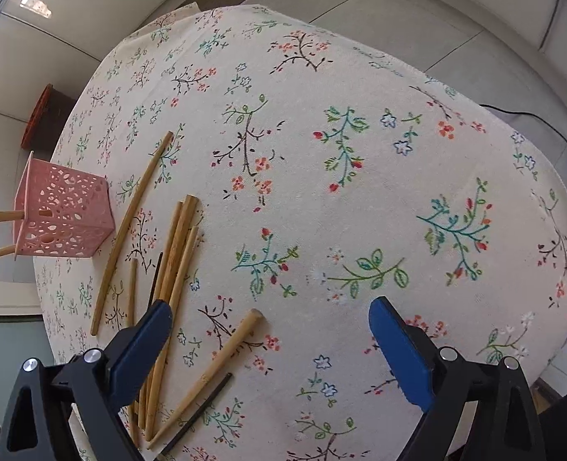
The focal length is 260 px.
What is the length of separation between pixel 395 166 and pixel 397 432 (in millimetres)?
154

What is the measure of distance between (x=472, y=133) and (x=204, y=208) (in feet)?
0.585

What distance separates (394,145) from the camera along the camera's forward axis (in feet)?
0.413

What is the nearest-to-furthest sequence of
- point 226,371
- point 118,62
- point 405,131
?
1. point 405,131
2. point 226,371
3. point 118,62

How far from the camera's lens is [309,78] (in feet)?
0.489

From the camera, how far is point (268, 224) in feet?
0.490

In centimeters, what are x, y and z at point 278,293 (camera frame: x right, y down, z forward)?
(-0.3, 3.6, 14.3)

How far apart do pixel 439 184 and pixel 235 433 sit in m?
0.209

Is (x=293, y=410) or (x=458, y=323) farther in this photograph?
(x=293, y=410)

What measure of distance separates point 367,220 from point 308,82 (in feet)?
0.325

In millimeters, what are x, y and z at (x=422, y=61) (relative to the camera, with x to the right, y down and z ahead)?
(271, -323, 356)

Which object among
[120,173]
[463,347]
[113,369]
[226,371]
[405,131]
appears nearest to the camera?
[113,369]

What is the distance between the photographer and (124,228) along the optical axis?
0.199 meters

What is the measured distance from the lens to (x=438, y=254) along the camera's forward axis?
11.2cm

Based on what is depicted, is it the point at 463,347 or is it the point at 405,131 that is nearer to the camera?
the point at 463,347

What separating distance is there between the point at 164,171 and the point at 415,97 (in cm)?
19.2

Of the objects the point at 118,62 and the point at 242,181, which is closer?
the point at 242,181

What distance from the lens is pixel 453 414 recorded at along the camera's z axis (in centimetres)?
4.2

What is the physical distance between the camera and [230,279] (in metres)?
0.155

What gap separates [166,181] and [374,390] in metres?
0.206

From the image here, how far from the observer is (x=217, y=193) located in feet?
0.545

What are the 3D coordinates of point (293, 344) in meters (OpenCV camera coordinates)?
(0.006, 0.064, 0.135)

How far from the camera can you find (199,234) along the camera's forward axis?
16.8 cm
